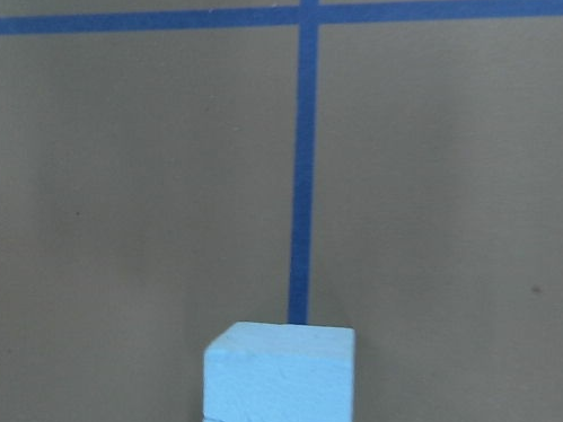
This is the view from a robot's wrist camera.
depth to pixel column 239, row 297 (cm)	26.6
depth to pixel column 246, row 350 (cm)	18.6
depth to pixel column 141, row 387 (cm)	27.1
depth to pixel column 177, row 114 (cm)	27.2
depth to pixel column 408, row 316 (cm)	25.6
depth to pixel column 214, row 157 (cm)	26.9
